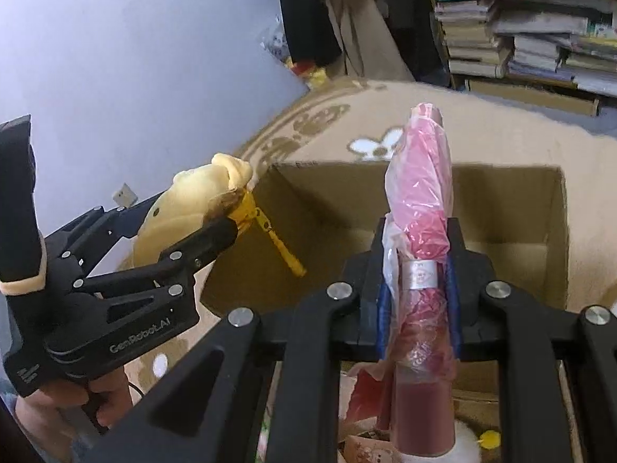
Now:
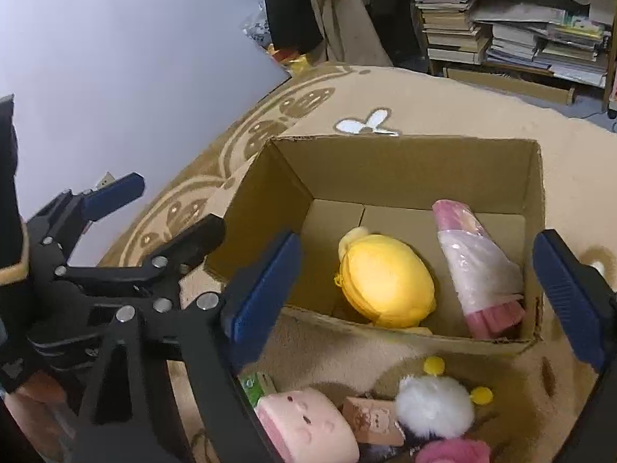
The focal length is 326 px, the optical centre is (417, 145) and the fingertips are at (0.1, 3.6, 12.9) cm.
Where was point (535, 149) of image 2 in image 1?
[560, 181]
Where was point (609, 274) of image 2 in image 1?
out of view
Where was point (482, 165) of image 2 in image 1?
[501, 193]
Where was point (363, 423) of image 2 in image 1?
[364, 461]
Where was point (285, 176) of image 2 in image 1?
[290, 202]
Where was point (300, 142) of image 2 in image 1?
[303, 168]
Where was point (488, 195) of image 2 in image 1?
[508, 224]
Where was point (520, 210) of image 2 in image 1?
[542, 239]
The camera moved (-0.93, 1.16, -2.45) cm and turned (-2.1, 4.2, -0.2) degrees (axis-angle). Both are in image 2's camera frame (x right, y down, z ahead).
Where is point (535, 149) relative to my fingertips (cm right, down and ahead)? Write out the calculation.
In image 1: (560, 181)
Lens distortion: small
Corrected for the turn = (560, 181) rotated by (2.1, -4.2, 0.2) degrees = (532, 169)
Shift in y = 169 - 149 = 20 px
Pixels from centre = 169 - 145 = 24 px
Depth = (focal length · move down - pixels from centre · move ahead) / shift = (326 · 1.16 - 24 · (-2.45)) / 20 = (378.16 - (-58.8)) / 20 = 436.96 / 20 = 21.8 cm
Right of the camera ≈ 8.3 cm
Down from the camera ≈ 0.3 cm
From the fingertips = (right, down, depth) - fingertips = (8.3, 0.3, 21.8) - (0.1, 3.6, 12.9) = (8.2, -3.3, 8.9) cm
Between the fingers? no
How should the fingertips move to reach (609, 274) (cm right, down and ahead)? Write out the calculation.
In image 1: out of view, so can't triangulate
Depth ≈ 24.3 cm
Right of the camera ≈ 17.6 cm
Down from the camera ≈ 11.8 cm
From the fingertips = (right, down, depth) - fingertips = (17.6, 11.8, 24.3) - (0.1, 3.6, 12.9) = (17.5, 8.2, 11.4) cm
Between the fingers? no
